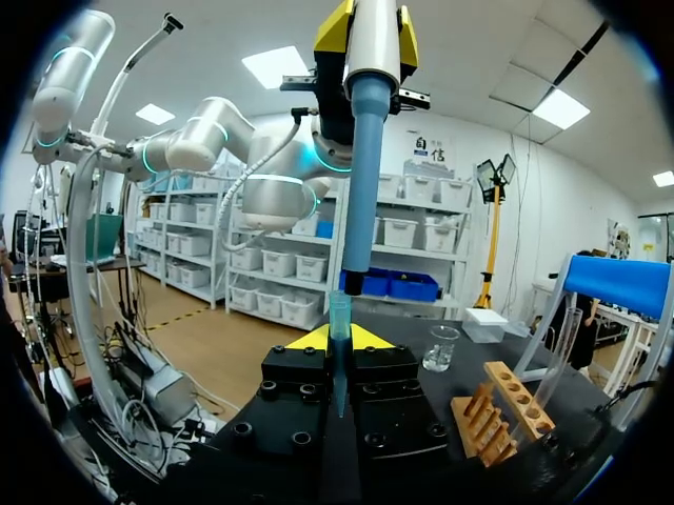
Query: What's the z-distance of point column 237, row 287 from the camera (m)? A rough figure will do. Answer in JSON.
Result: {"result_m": 2.2}
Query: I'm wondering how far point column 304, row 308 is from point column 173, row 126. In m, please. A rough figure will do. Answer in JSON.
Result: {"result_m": 4.0}
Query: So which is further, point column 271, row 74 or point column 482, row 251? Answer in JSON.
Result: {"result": "point column 482, row 251"}
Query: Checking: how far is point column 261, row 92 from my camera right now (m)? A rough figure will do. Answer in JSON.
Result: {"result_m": 2.1}
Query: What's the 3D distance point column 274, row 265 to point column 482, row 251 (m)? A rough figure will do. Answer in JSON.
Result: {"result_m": 2.2}
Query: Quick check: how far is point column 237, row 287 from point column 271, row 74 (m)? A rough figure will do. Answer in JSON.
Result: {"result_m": 2.3}
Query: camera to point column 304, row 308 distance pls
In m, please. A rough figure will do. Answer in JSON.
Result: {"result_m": 2.0}
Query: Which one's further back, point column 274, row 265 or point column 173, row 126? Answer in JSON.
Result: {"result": "point column 173, row 126"}
